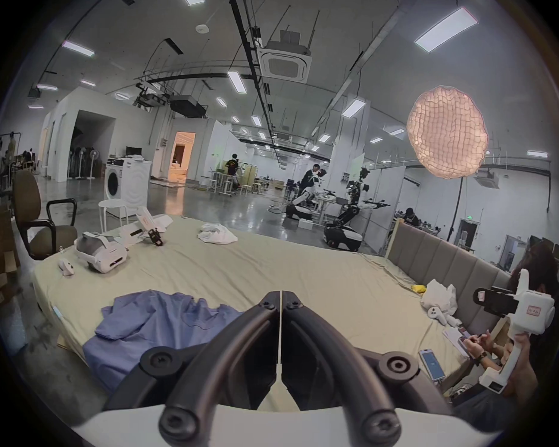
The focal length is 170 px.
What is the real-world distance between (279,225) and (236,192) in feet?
12.023

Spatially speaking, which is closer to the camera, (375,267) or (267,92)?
(375,267)

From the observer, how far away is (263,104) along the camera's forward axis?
5.305 meters

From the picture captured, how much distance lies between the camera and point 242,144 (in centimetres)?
697.7

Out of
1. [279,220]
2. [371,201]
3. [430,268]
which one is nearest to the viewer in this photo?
[430,268]

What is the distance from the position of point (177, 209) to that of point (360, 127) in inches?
264.94

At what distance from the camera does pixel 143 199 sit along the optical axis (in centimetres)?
213.1

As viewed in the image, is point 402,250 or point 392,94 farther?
point 392,94

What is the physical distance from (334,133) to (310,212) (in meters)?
4.404

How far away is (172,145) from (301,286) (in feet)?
26.451

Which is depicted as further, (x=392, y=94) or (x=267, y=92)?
(x=267, y=92)

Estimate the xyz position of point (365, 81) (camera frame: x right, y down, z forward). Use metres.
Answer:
(2.894, -4.824, 3.931)

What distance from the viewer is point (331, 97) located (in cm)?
550.0

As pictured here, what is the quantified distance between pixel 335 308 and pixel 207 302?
1.567 ft

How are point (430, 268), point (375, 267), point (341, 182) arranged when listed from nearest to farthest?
point (430, 268)
point (375, 267)
point (341, 182)

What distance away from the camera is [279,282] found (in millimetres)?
709

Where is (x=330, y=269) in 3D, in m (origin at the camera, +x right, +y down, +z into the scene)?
(0.299, 0.269, 0.946)

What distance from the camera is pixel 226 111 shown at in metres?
6.361

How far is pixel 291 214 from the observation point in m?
4.465

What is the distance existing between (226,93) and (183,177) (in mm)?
4089

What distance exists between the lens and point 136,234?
2.234 ft

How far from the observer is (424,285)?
2.699ft

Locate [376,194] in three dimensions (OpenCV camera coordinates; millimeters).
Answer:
(2185, -661, 3421)
